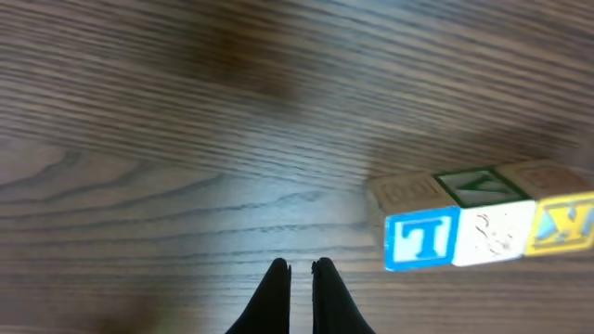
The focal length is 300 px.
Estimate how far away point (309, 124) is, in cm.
13.1
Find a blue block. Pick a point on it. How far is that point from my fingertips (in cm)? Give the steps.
Where the fingertips would meet: pixel (295, 274), depth ≈ 9.5 cm
Blue block: pixel (421, 231), depth ≈ 12.2 cm
Forward = object depth - fingertip depth = 12.2 - 9.5 = 2.7 cm
Right of the fingertips ≈ 5.1 cm
Down from the fingertips ≈ -0.8 cm
Straight-line distance = √(forward² + right² + down²) = √(2.7² + 5.1² + (-0.8)²) = 5.8 cm
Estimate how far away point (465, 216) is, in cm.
12.0
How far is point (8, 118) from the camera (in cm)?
12.2
